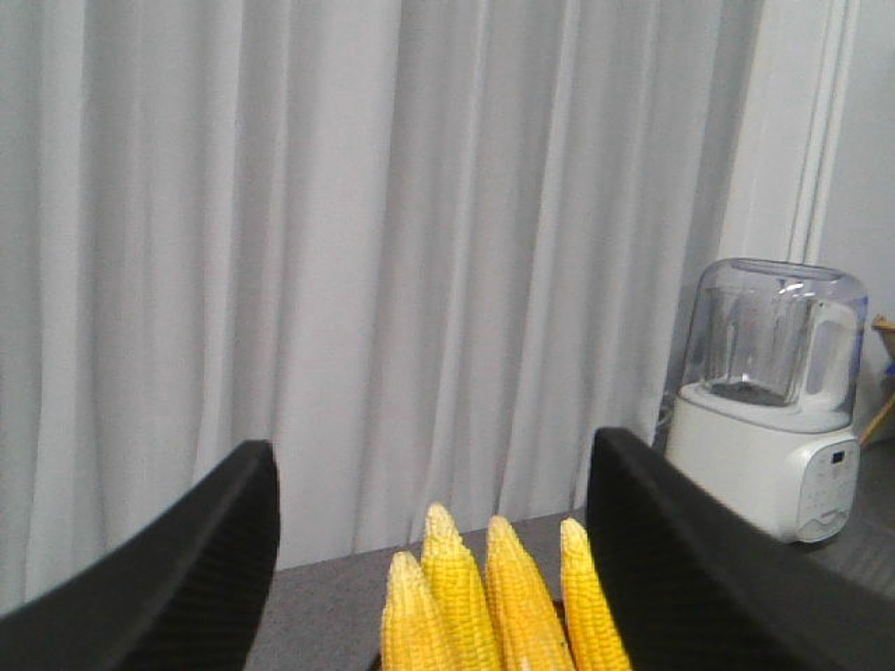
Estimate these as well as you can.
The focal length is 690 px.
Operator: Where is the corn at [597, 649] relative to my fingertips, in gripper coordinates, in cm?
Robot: 10.9cm to the right, 29.3cm down and 23.0cm forward
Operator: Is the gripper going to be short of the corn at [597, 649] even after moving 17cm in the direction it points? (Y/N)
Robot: Y
